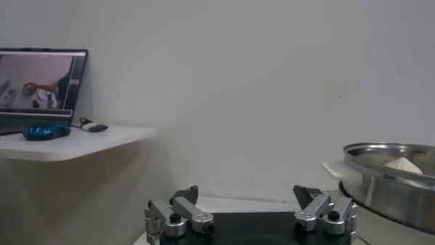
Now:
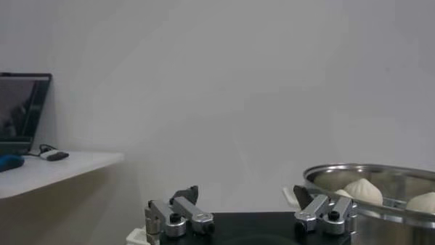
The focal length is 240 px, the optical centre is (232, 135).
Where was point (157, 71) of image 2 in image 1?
[191, 47]
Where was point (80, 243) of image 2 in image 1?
[114, 214]
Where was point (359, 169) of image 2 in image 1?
[401, 149]
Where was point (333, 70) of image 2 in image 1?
[374, 46]
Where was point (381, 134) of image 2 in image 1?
[422, 115]
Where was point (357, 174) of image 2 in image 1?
[399, 154]
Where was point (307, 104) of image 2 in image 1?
[344, 82]
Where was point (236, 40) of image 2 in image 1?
[272, 14]
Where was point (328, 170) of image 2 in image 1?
[368, 148]
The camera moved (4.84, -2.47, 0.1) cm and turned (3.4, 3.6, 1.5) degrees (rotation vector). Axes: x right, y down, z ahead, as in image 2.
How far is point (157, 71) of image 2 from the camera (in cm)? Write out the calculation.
In image 1: (191, 47)
Lens distortion: small
Without the rotation = (191, 47) rotated by (-3.4, -3.6, -1.5) degrees = (174, 63)
Parallax in x = 174 − 157 = 17 px
Pixels from centre = 174 − 232 = -58 px
Depth = (focal length × move right − pixels from centre × move ahead) / parallax = (240 × 4.84 − (-58) × 0.1) / 17 = (1161.6 − (-5.8)) / 17 = 1167.4 / 17 = 68.7 cm
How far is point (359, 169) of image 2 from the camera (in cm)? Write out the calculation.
In image 1: (401, 149)
Lens distortion: small
Without the rotation = (401, 149) rotated by (-3.4, -3.6, -1.5) degrees = (381, 158)
Parallax in x = 381 − 359 = 22 px
Pixels from centre = 381 − 232 = 149 px
Depth = (focal length × move right − pixels from centre × move ahead) / parallax = (240 × 4.84 − 149 × 0.1) / 22 = (1161.6 − 14.9) / 22 = 1146.7 / 22 = 52.1 cm
